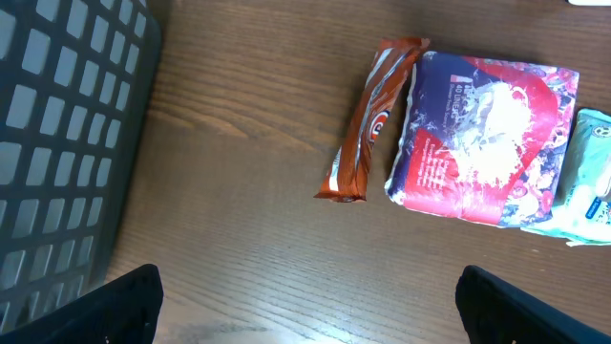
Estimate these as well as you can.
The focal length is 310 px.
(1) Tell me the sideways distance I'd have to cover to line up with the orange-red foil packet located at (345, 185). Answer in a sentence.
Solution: My estimate is 1.3 inches right.
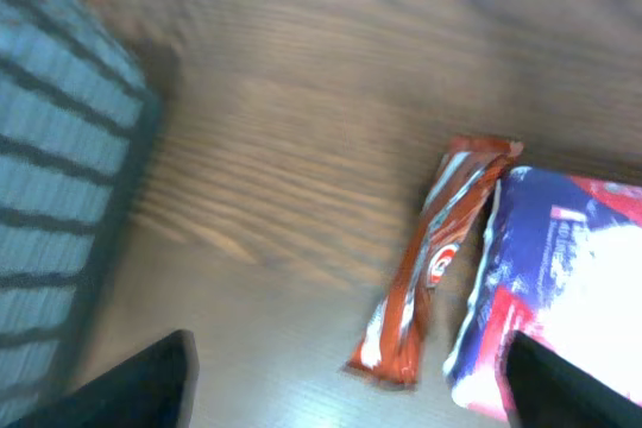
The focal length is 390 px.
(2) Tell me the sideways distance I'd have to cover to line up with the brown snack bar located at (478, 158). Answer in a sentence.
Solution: My estimate is 3.3 inches right.
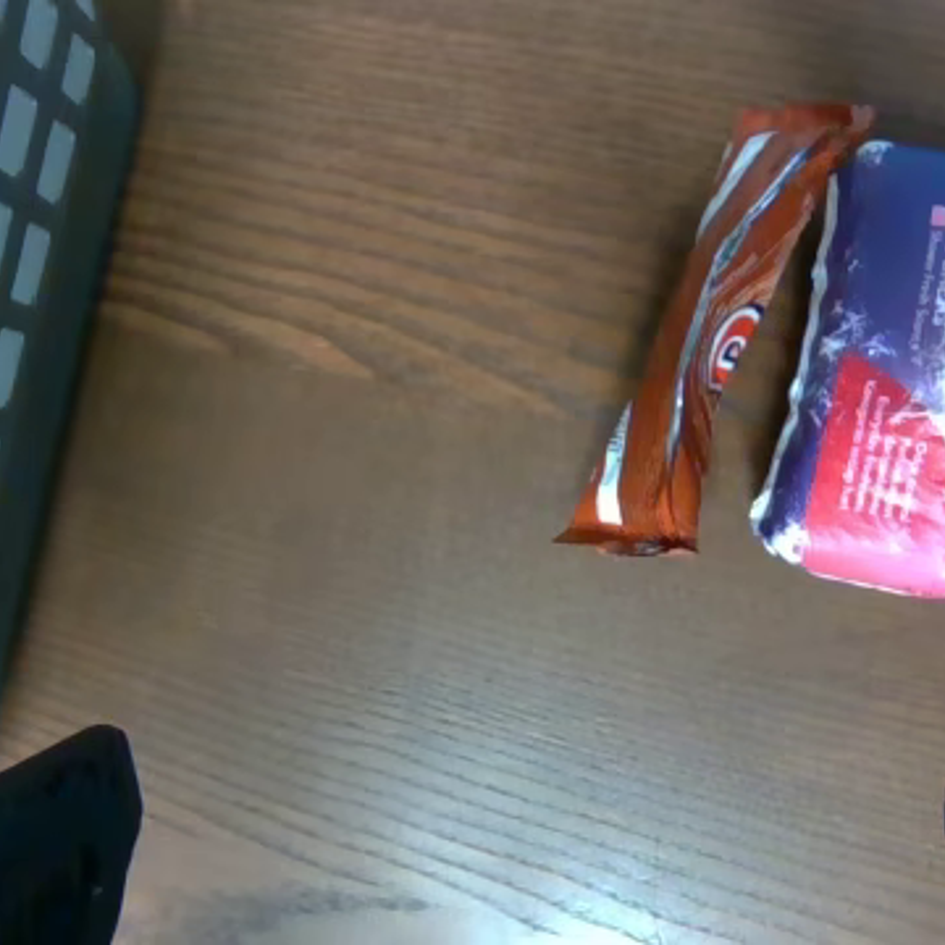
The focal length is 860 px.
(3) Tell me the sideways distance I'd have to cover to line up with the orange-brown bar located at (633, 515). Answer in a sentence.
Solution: My estimate is 1.2 inches right.
